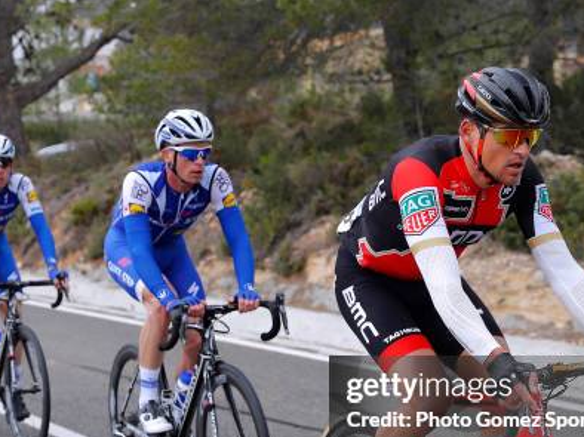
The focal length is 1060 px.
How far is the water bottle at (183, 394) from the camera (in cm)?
571.1
